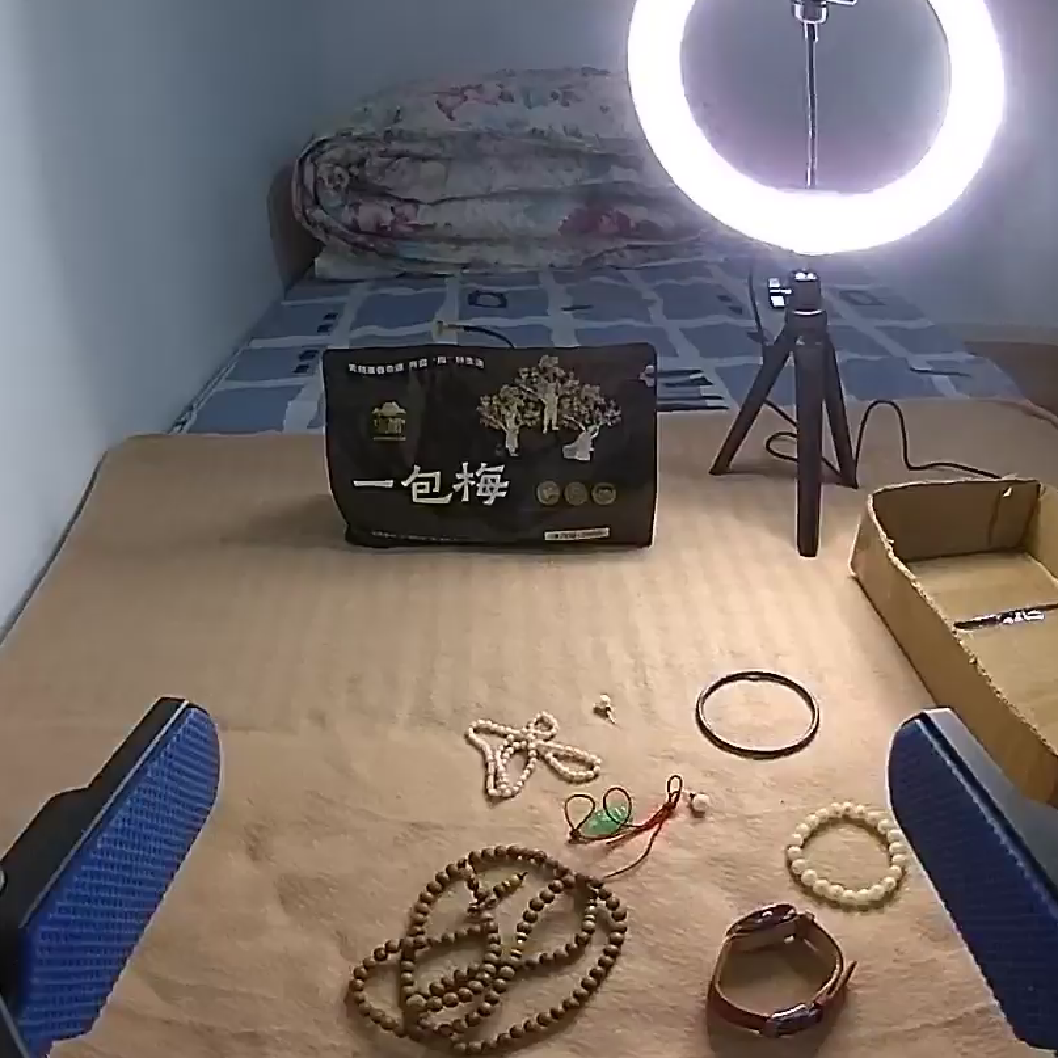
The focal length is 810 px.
Is the black snack bag @ [492, 445] too wide for fingers limited to a 20 centimeters opening? Write 1 for yes and 0 for no.
0
For a robot that picked up the empty cardboard box @ [1042, 626], which way would it carry it to reach the brown leather watch, left or right in the frame?
Left.
Seen in the photo, is the brown leather watch positioned left or right of the green pendant?
Right.
Direction check: does moving the black snack bag @ [492, 445] to the empty cardboard box @ [1042, 626] mean going left or right in the image?
Right.
What depth direction, closer to the camera or farther from it, takes the green pendant to the black snack bag @ [492, 445]?
Farther.
Depth from the camera, the brown leather watch as reference: is the empty cardboard box @ [1042, 626] farther or closer?
Farther.
